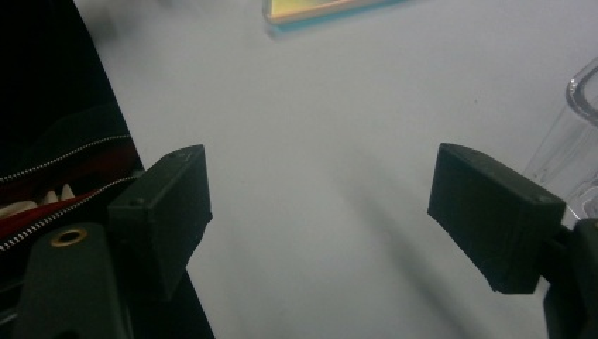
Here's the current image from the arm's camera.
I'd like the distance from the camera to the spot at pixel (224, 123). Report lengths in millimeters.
225 millimeters
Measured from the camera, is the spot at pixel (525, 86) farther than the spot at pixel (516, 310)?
yes
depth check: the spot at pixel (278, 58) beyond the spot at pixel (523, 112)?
yes
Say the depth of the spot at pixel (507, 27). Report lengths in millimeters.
180 millimeters
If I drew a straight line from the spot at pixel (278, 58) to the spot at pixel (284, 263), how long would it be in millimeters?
154 millimeters
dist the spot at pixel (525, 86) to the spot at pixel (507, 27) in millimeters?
45 millimeters
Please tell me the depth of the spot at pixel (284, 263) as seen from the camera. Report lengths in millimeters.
163 millimeters
